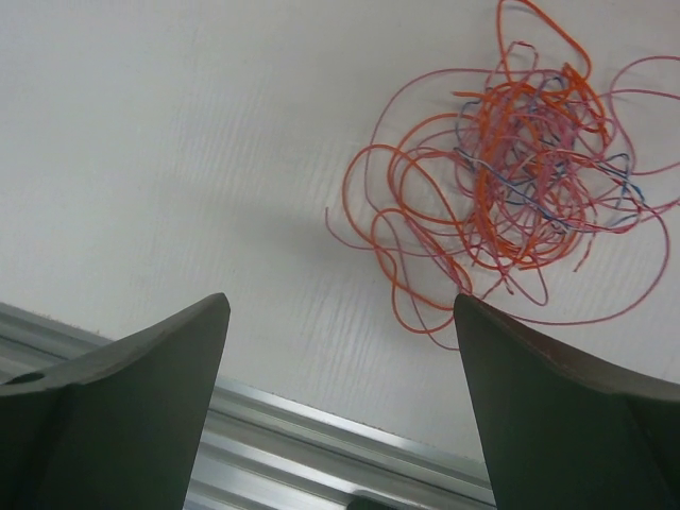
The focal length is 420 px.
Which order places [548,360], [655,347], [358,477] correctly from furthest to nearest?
[358,477] > [655,347] > [548,360]

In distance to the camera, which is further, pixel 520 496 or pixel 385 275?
pixel 385 275

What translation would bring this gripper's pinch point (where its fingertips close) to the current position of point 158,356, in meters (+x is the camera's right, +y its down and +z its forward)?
(-0.042, 0.006, -0.055)

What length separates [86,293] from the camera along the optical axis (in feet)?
0.90

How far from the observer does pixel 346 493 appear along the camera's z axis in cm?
26.8

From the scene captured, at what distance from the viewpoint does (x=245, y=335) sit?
0.872 ft

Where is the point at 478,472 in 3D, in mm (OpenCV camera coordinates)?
(84, 141, 262)

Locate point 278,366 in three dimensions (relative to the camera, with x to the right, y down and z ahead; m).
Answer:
(-0.044, 0.073, 0.266)

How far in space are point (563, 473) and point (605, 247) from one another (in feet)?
0.64

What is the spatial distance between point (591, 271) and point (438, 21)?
16.6cm

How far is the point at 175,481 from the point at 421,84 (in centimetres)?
22.1

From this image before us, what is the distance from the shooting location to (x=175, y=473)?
103 mm

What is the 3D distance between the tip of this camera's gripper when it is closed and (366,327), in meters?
0.11

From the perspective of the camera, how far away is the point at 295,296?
0.26 m

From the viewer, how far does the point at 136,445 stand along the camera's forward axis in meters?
0.08

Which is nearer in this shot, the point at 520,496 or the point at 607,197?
the point at 520,496

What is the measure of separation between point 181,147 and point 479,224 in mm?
184

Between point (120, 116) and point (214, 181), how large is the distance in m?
0.07

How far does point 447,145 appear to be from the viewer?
236 mm

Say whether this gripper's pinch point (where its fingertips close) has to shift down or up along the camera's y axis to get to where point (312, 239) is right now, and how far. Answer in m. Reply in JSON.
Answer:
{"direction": "up", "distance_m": 0.026}

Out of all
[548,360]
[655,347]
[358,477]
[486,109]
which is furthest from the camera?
[358,477]

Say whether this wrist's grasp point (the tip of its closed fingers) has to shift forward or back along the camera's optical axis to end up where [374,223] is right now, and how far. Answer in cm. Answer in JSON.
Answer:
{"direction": "forward", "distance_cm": 9.7}

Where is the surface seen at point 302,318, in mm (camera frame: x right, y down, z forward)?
(-28, 41, 261)

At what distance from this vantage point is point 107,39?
252 mm

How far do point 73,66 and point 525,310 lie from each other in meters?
0.32

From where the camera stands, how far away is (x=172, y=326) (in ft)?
0.35
